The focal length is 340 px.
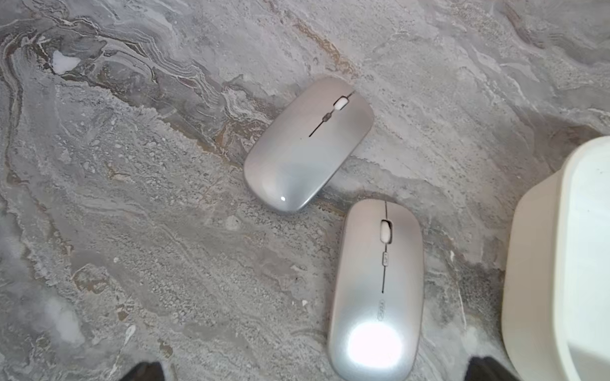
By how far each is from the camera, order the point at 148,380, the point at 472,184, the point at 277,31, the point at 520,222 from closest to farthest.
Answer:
the point at 148,380
the point at 520,222
the point at 472,184
the point at 277,31

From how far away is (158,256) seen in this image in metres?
0.223

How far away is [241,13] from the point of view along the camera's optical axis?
0.288 metres

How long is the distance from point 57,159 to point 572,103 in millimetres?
414

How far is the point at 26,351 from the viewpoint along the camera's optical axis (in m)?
0.202

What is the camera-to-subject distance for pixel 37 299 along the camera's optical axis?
0.691 feet

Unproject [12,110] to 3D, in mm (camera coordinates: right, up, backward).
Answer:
(-209, 54, -246)

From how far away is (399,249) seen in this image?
0.706 feet

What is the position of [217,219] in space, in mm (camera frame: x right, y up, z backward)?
(-60, -18, -233)

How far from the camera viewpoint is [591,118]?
0.931ft

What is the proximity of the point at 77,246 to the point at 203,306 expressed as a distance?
9.0 cm

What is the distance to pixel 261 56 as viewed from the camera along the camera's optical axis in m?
0.277

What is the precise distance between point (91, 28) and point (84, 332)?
0.708ft

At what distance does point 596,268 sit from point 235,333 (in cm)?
26.0

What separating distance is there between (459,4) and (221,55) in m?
0.229

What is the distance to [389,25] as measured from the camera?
297mm

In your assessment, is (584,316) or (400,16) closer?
(584,316)

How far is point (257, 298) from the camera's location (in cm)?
22.0

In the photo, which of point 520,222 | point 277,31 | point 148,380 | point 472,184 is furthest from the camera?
point 277,31

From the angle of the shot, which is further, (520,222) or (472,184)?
(472,184)

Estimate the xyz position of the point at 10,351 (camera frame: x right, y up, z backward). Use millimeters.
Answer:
(-169, -87, -201)

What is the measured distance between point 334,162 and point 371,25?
0.468 feet
